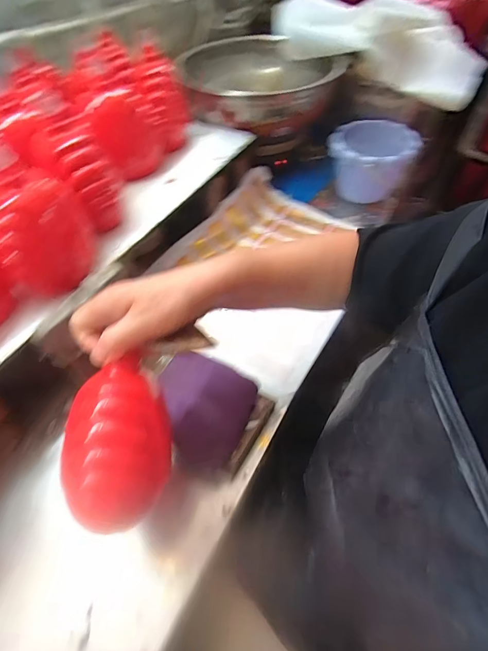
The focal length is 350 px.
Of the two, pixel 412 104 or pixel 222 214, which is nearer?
pixel 222 214

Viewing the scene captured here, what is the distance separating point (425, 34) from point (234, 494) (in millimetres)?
1090

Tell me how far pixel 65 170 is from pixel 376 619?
55.1 centimetres

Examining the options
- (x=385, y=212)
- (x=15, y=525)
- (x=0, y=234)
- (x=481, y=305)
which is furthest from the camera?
(x=385, y=212)

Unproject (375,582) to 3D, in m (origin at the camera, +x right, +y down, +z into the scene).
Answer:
(0.088, 0.173, 0.237)

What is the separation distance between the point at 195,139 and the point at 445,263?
0.590 m

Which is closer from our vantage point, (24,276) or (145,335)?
(145,335)

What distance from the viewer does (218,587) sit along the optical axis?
43.8 centimetres

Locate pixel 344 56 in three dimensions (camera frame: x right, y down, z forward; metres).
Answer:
(0.215, -0.576, 0.757)

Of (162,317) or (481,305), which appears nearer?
(481,305)

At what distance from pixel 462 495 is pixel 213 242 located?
54.6 centimetres

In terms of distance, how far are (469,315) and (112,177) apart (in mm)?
460

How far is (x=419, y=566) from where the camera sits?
217 mm

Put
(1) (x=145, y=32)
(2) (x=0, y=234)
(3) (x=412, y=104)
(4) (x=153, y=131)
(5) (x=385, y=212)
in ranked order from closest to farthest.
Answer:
(2) (x=0, y=234), (4) (x=153, y=131), (5) (x=385, y=212), (3) (x=412, y=104), (1) (x=145, y=32)

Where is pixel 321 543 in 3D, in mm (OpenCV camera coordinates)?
(64, 179, 290)

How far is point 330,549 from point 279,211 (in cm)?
63.2

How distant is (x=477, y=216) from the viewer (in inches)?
10.59

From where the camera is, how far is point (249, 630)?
41.2 centimetres

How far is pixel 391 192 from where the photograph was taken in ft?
2.461

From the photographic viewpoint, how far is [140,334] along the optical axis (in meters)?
0.297

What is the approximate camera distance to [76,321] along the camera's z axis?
12.23 inches

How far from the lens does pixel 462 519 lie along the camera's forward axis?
0.673 feet

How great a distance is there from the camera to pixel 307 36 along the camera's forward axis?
82.3 cm
